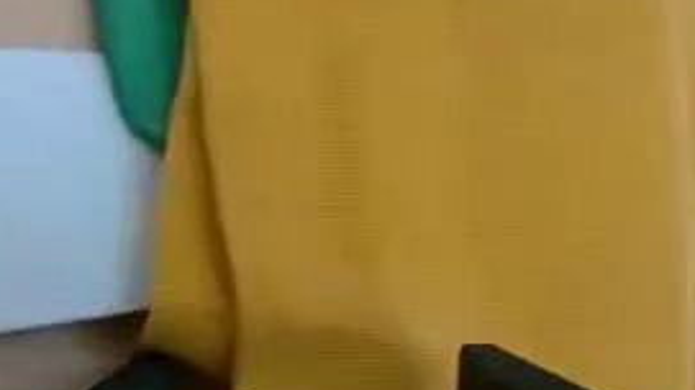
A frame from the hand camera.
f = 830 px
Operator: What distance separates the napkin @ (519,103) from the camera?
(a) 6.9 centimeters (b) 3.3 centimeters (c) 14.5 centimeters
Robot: c
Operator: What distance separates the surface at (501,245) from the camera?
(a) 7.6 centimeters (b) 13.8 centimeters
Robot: b
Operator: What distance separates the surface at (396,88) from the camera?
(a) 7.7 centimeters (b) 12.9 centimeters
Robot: b
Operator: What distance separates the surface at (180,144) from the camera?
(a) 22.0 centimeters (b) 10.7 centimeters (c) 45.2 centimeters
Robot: b
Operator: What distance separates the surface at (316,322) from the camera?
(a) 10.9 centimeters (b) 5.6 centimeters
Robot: a
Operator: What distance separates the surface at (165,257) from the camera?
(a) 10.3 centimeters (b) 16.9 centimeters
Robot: a
